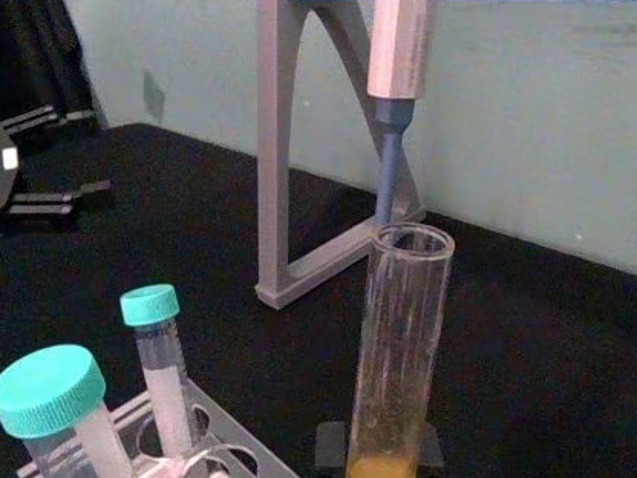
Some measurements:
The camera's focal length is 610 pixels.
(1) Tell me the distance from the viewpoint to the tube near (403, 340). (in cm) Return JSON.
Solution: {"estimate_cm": 12.2}
